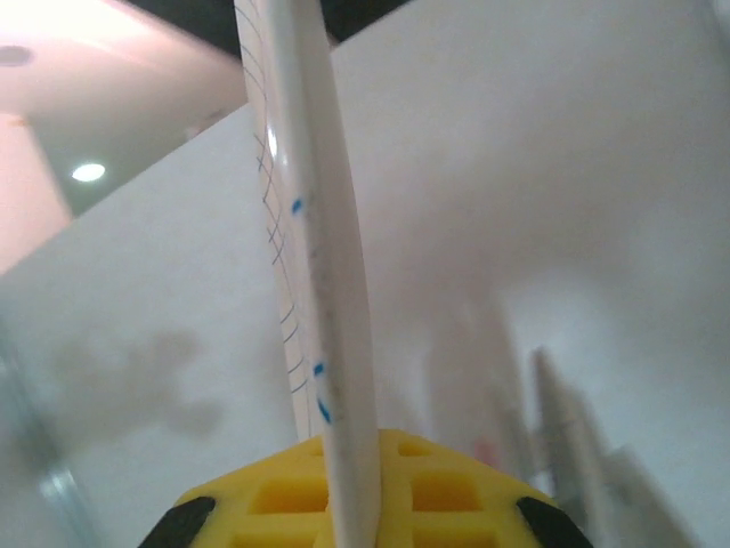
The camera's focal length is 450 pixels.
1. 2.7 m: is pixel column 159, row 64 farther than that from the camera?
nope
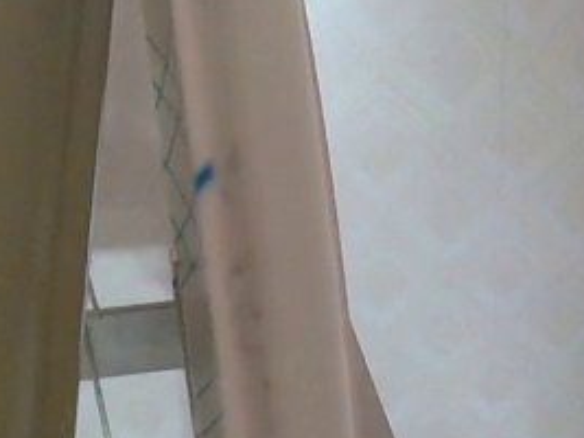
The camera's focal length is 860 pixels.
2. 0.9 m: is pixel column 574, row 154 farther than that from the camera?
nope
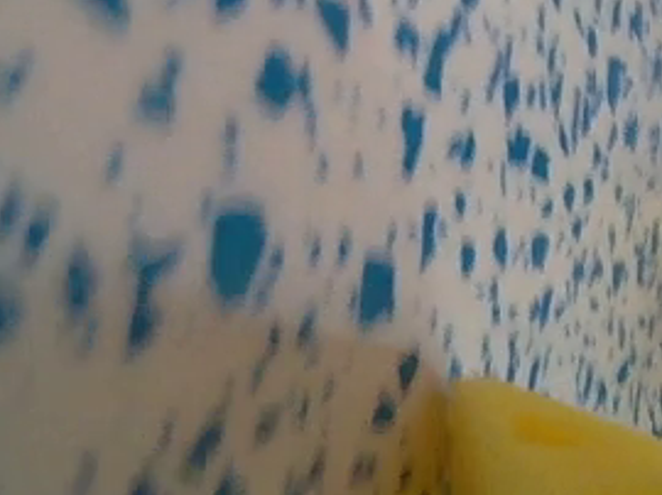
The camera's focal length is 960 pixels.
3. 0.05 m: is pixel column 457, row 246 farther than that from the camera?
yep
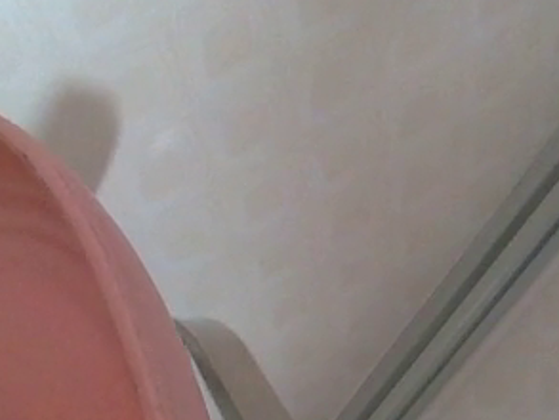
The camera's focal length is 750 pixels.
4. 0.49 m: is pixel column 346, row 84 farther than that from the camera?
nope
